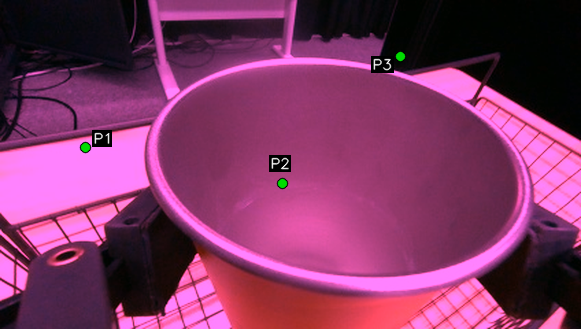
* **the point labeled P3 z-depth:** 1.395 metres
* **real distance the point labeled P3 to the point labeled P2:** 1.473 metres
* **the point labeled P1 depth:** 0.275 metres
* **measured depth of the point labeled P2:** 0.117 metres
